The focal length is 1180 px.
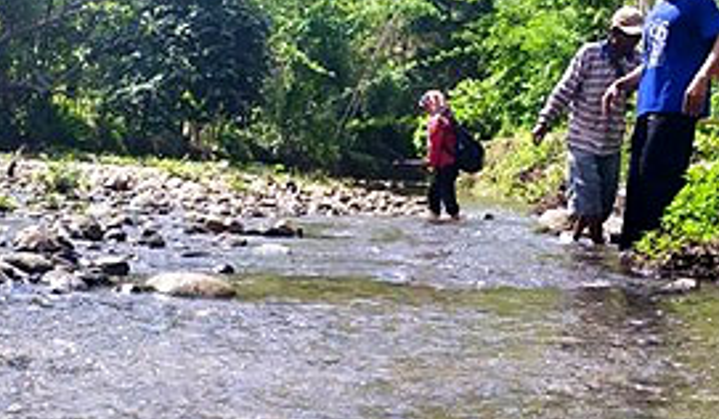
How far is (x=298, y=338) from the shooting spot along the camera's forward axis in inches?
200

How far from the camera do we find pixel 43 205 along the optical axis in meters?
12.7

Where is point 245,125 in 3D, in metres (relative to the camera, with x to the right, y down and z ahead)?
(-3.13, -2.28, 32.28)

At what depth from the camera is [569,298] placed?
6650 millimetres

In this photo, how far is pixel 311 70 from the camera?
31.4 meters

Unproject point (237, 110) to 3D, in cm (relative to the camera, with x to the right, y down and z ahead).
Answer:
(-326, -264, 3139)

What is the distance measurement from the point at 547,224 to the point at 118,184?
6738mm

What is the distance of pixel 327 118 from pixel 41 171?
14.4 m

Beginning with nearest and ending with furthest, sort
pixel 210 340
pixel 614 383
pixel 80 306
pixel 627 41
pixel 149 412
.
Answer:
1. pixel 149 412
2. pixel 614 383
3. pixel 210 340
4. pixel 80 306
5. pixel 627 41

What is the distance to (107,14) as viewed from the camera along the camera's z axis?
3232cm

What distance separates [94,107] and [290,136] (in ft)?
20.4

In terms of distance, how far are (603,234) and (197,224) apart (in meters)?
3.81

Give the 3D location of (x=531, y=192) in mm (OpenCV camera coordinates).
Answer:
(2829, -267, 20012)

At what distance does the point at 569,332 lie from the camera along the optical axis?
5345mm

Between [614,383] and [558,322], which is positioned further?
[558,322]

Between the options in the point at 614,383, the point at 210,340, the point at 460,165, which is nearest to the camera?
the point at 614,383

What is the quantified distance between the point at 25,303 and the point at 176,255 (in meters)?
2.76

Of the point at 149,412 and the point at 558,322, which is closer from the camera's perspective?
the point at 149,412

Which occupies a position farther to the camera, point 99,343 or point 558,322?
point 558,322

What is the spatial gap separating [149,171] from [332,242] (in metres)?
11.0

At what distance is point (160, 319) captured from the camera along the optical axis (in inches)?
215

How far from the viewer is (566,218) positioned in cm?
1216

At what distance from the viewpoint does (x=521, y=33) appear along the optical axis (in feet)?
83.3
